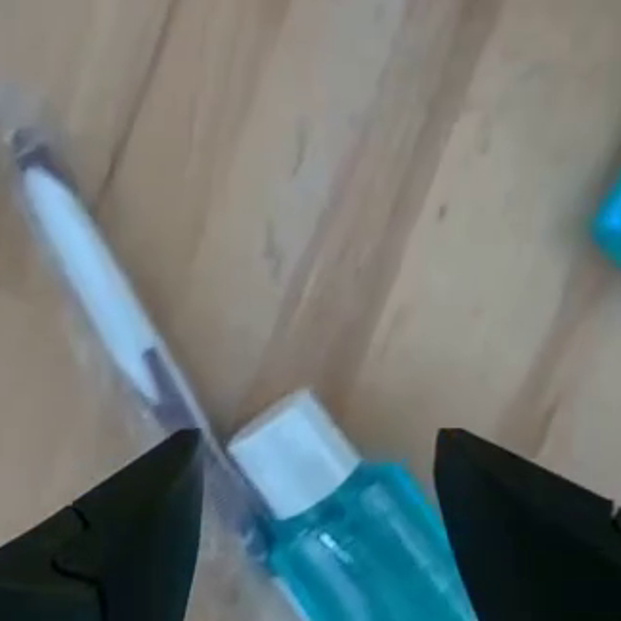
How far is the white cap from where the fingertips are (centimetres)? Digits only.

2.5

